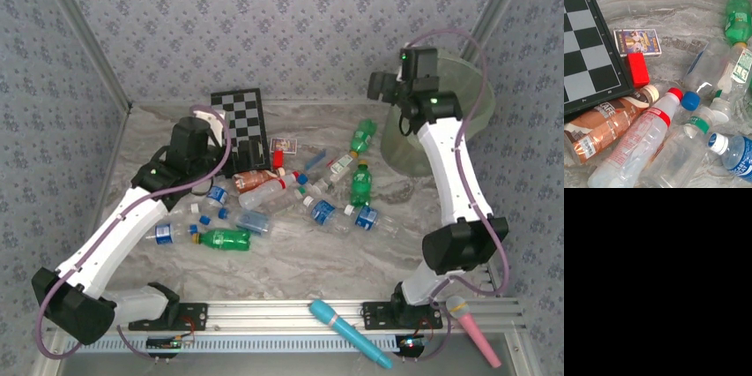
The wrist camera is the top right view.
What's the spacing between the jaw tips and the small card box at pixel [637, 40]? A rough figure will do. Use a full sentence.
The small card box at pixel [637, 40] sits 35 centimeters from the gripper's fingertips.
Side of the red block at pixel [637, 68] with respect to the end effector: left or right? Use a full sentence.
The red block at pixel [637, 68] is positioned to the gripper's left.
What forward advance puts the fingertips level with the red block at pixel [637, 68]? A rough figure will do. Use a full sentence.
The approach-axis offset between the TCP and the red block at pixel [637, 68] is 28 centimeters.
